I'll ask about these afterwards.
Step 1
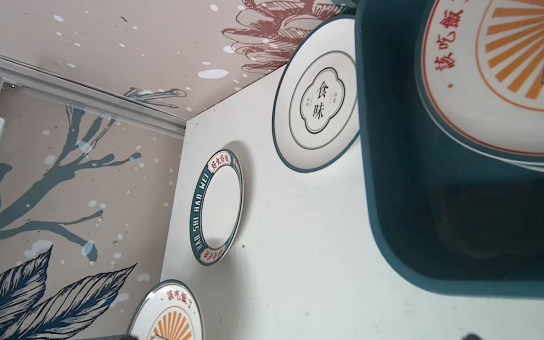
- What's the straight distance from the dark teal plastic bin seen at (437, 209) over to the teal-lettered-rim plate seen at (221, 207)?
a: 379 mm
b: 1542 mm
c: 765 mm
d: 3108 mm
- a
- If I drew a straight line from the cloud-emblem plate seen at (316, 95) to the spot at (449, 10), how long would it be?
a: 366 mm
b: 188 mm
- b
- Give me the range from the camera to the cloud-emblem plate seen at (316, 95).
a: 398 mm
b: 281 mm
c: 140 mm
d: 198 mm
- a
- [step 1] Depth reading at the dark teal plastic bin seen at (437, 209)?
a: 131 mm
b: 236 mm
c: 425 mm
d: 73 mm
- b
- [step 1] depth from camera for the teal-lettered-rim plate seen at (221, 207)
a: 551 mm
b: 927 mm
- a
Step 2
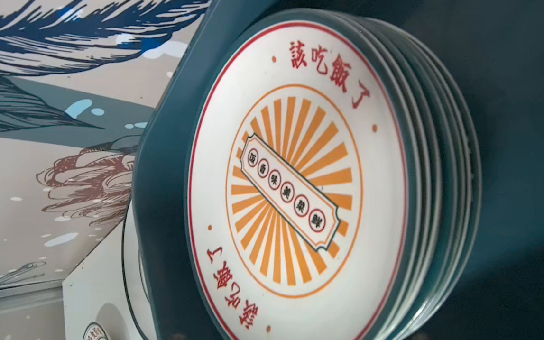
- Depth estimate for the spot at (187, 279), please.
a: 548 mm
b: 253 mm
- b
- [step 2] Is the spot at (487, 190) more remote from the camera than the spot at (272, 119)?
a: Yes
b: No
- b
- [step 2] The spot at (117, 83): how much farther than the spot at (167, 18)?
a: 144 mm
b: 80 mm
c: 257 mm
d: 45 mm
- d
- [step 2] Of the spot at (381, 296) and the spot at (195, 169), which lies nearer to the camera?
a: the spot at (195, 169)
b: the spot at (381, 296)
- b
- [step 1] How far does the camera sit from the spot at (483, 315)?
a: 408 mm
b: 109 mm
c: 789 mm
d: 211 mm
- d
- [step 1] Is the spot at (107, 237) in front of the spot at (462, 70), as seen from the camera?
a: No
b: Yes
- a
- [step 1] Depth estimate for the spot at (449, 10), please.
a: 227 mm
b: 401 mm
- a
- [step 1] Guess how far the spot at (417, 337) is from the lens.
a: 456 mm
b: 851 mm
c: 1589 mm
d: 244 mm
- d
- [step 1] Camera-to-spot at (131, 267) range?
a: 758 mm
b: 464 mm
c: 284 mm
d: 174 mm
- a
